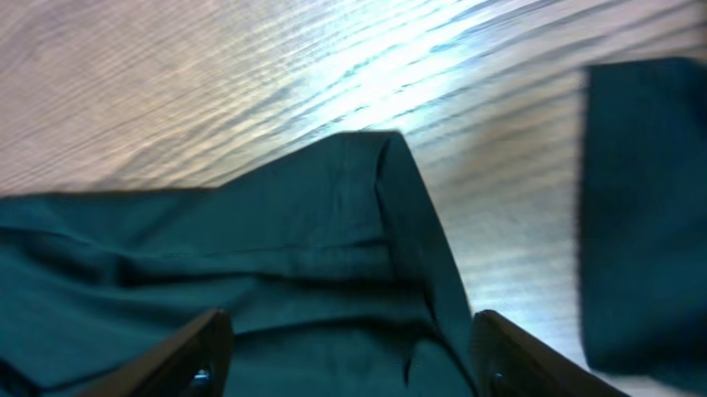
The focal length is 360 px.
Suppose the planner flips the frame vertically. Which side, right or left, holds the dark cloth located at <644, 174>?
Right
For someone facing the lens head-on, which arm, left or right, could reach the dark cloth located at <644, 174> without crossing their body?
Left
